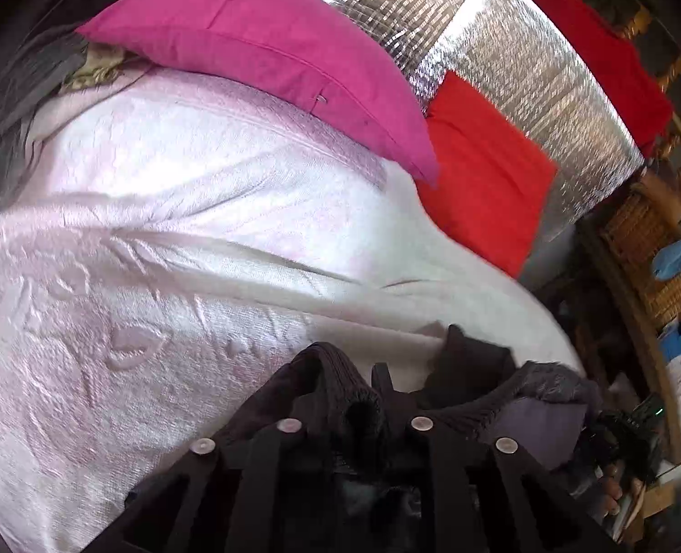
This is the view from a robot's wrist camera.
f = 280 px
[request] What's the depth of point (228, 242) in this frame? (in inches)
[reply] 8.8 inches
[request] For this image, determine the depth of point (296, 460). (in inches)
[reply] 2.5 inches
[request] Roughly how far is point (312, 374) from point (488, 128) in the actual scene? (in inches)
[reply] 25.5 inches
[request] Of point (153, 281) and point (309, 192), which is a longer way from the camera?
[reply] point (309, 192)
